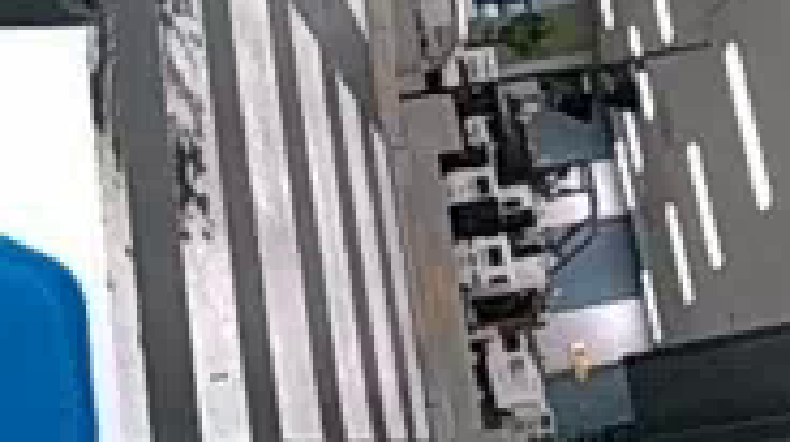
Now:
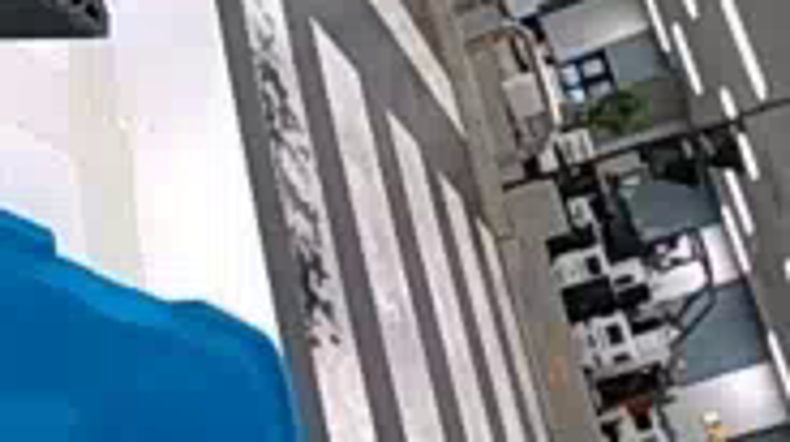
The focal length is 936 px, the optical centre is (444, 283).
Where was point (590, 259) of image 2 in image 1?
[480, 179]
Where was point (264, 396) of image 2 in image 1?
[61, 330]
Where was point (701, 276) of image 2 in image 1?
[587, 208]
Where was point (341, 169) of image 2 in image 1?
[232, 60]
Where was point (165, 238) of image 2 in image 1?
out of view
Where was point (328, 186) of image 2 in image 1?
[216, 77]
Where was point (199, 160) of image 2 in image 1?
[36, 78]
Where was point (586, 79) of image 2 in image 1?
out of view
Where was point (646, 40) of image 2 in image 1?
out of view
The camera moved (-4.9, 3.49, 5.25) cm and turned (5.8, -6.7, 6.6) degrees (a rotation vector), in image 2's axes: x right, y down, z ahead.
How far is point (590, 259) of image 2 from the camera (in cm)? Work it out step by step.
Same point in image 1: (480, 179)
Lens distortion: small
With the camera's turn undone = (480, 179) rotated by (-5.8, 6.7, -6.6) degrees = (583, 264)
Shift in x = 583 - 590 = -7 px, too small to triangulate
Depth by eye ~ 968.6 cm
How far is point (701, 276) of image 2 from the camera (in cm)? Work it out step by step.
Same point in image 1: (587, 208)
Lens distortion: small
With the camera's turn undone = (587, 208) rotated by (-5.8, 6.7, -6.6) degrees = (696, 279)
Shift in x = 696 - 701 = -5 px, too small to triangulate
Depth by eye ~ 1083.5 cm
